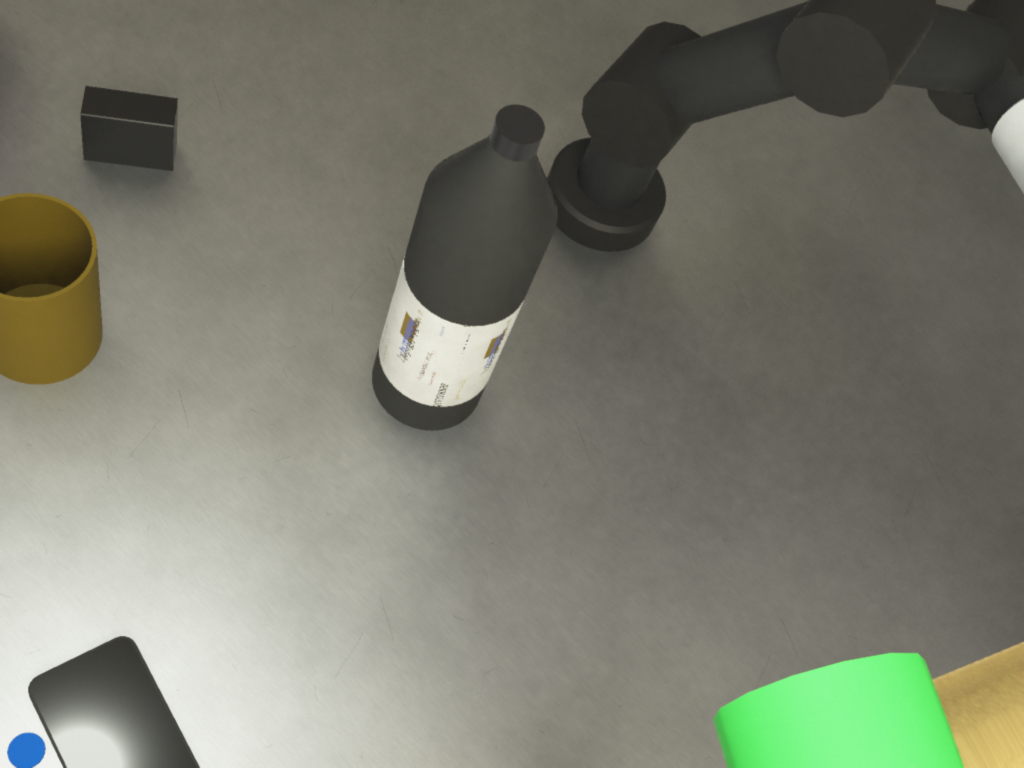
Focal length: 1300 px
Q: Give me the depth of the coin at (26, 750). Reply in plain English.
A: The distance from the camera to the coin at (26, 750) is 82.5 centimeters.
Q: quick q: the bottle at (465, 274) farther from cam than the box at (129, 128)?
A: No.
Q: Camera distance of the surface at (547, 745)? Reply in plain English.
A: Along the camera's viewing axis, the surface at (547, 745) is 90.7 centimeters out.
